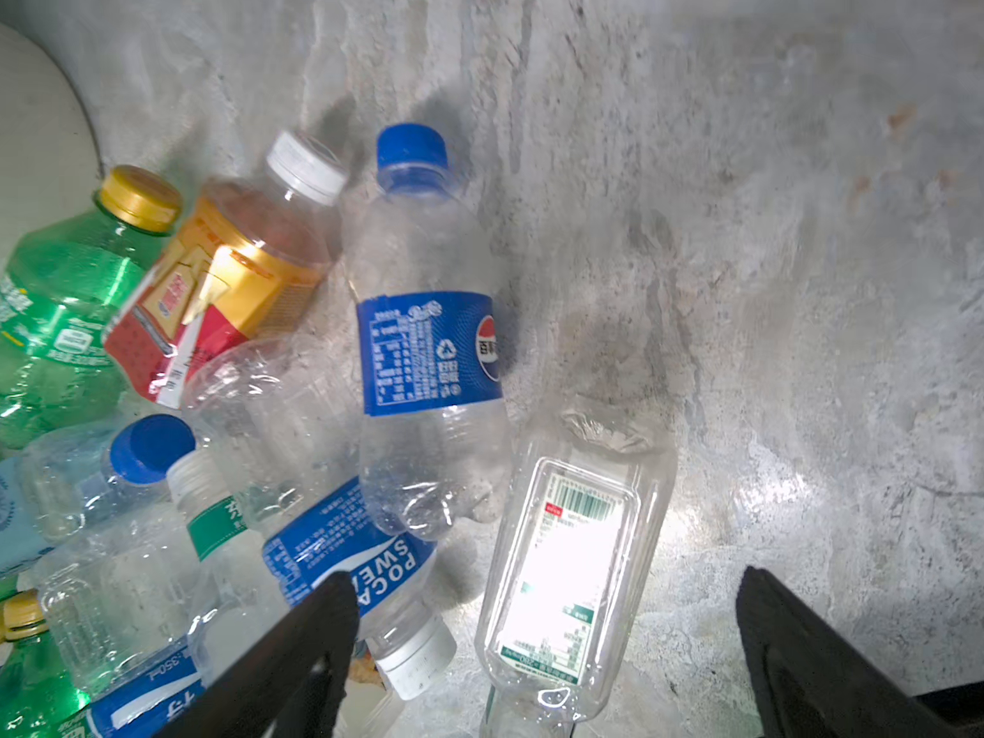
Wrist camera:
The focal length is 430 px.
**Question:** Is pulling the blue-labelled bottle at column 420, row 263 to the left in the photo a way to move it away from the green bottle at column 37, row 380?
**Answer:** no

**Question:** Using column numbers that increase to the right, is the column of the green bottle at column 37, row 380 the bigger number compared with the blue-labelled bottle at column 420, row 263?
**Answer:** no

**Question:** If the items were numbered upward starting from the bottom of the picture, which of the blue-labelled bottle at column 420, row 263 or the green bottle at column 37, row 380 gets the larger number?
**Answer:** the blue-labelled bottle

